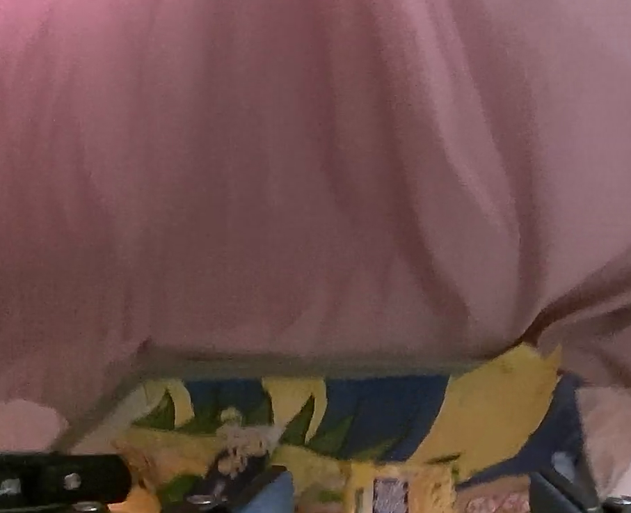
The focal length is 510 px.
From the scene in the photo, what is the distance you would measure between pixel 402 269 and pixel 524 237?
108 mm

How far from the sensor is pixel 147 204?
56.7 centimetres

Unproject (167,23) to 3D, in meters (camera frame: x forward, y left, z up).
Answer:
(0.531, 0.174, 0.265)

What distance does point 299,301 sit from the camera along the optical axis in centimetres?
48.2

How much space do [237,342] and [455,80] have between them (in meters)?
0.290

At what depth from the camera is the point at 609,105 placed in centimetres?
33.2

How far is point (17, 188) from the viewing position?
575 millimetres

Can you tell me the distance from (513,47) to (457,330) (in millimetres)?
231

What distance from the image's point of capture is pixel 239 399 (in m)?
0.425

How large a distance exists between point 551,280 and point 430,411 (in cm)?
13.9

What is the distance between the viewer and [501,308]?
39.3cm

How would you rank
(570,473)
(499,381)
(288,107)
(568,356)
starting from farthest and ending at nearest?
(288,107) > (568,356) > (499,381) > (570,473)

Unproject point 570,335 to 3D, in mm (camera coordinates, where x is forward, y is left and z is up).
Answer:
(388, -208, -60)

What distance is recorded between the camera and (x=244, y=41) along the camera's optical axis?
0.510 m

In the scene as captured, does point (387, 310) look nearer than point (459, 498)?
No

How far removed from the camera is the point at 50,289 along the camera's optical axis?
607mm

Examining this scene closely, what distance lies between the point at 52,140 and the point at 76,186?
0.215ft

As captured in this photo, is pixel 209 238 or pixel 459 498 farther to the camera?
pixel 209 238

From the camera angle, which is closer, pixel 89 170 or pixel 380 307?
pixel 380 307

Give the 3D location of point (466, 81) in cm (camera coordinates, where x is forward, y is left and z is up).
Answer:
(37.2, -10.9, 13.7)

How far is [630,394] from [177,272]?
0.457m

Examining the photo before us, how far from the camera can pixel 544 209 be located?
0.364 metres

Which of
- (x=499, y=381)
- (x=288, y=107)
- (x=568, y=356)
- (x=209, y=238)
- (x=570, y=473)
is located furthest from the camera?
(x=209, y=238)
